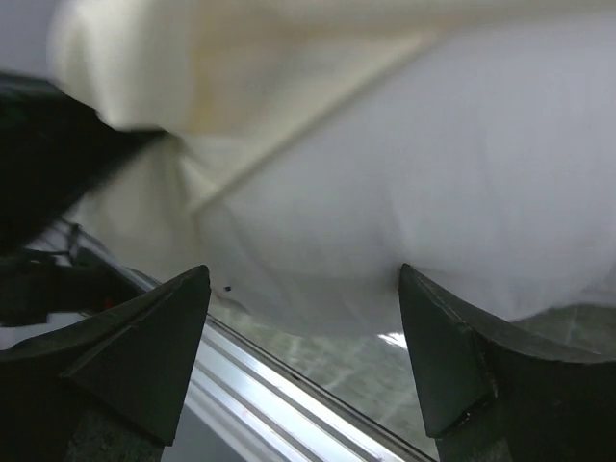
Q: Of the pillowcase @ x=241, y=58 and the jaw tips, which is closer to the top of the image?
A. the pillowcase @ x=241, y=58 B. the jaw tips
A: A.
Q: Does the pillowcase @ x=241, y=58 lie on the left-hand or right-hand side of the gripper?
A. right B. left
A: B.
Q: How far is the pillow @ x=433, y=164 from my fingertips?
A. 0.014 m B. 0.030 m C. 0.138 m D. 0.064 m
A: D.
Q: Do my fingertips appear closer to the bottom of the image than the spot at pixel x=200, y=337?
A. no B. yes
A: A.
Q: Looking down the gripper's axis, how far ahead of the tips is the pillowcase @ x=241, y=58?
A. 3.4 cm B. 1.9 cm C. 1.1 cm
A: A.
